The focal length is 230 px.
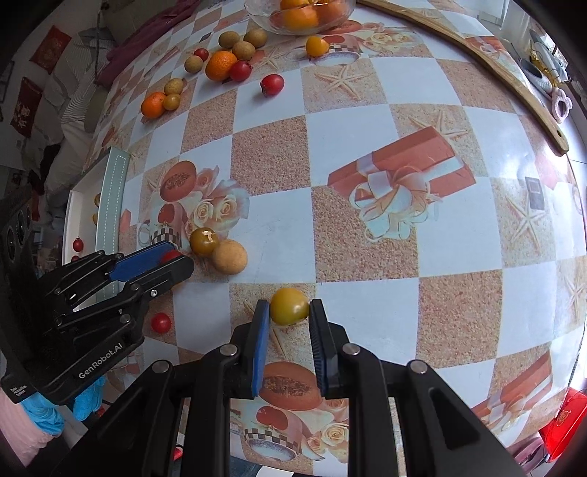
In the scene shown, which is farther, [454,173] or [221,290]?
[221,290]

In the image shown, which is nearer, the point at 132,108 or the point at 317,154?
the point at 317,154

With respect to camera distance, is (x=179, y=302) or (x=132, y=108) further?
(x=132, y=108)

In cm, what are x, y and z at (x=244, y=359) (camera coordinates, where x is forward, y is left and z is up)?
(7.1, 1.5, -3.8)

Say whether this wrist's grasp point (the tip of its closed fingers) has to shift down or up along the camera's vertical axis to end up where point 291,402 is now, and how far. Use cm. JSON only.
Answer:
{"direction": "down", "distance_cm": 7.5}

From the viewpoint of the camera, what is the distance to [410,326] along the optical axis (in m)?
0.119

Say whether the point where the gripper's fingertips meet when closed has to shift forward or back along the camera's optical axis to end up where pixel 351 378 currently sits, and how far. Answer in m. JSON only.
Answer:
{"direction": "back", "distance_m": 0.066}

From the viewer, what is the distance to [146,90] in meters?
0.258

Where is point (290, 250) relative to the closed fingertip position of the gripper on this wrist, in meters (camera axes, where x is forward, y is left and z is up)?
(0.021, -0.001, 0.037)

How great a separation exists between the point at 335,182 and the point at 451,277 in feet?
0.322

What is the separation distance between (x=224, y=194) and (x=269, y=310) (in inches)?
4.11

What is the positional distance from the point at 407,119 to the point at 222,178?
0.499 feet

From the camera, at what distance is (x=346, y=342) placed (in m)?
0.080

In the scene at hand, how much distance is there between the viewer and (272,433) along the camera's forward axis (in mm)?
137

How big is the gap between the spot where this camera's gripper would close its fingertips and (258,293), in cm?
3.5

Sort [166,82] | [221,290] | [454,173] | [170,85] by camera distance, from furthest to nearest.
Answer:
[166,82], [170,85], [221,290], [454,173]

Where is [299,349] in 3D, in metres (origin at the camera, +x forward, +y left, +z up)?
(0.142, -0.007, -0.067)

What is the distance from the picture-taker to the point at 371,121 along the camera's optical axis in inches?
5.36

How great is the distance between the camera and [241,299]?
0.526 ft

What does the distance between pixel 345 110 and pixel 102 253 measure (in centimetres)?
22.8

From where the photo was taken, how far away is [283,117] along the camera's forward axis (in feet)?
0.525

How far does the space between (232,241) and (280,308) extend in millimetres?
60

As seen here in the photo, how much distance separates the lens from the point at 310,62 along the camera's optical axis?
15.6 cm

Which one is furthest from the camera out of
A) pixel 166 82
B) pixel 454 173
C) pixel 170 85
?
pixel 166 82

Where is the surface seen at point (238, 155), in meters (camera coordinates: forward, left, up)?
(0.171, 0.041, 0.078)

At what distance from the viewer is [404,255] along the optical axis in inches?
4.93

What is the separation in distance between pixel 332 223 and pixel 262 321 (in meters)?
0.078
